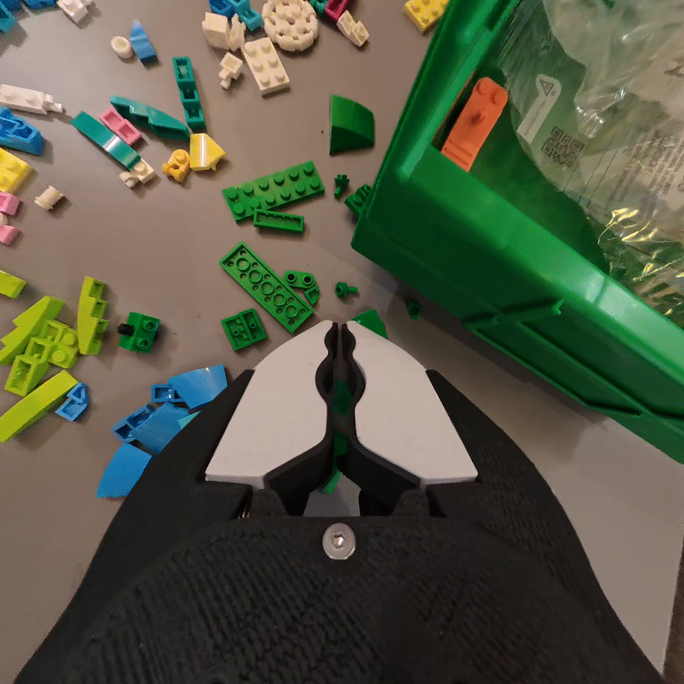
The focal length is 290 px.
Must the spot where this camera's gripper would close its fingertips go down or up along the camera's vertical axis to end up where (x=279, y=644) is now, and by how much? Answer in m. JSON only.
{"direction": "down", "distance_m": 0.049}

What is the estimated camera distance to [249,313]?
0.140 metres

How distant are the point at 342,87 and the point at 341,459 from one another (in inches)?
7.69

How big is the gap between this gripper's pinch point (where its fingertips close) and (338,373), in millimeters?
24

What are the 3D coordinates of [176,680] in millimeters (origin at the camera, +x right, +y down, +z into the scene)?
(-21, 43, 37)

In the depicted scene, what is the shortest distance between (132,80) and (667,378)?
248 millimetres

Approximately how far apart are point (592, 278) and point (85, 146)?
0.686ft

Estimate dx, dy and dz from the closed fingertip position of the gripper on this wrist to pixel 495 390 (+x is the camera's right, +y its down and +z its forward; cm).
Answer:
(8.7, 3.6, 1.7)

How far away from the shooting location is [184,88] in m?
0.135

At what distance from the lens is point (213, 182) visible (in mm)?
141

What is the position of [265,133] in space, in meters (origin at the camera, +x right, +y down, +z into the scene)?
(-0.039, -0.107, 0.147)

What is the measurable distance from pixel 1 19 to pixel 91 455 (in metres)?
0.195

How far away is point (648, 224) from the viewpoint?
12.3cm

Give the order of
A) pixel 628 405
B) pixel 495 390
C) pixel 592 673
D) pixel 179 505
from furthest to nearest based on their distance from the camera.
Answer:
pixel 495 390, pixel 628 405, pixel 179 505, pixel 592 673

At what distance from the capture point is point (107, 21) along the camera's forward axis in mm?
135

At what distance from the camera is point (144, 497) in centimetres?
6.0

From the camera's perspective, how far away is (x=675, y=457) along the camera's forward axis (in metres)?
0.141

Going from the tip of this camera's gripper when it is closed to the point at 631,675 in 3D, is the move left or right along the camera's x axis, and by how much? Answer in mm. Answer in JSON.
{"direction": "right", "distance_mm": 40}

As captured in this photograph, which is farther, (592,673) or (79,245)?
(79,245)

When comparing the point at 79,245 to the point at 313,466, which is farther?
the point at 79,245

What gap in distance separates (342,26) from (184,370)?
196 mm

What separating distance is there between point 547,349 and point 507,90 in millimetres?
111

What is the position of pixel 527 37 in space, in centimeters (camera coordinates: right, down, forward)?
(8.0, -13.1, 12.3)

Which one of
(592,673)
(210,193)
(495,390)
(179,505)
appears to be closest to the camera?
(592,673)

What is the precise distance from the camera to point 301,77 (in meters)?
0.151

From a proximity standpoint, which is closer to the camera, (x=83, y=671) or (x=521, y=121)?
(x=83, y=671)

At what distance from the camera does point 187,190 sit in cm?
13.9
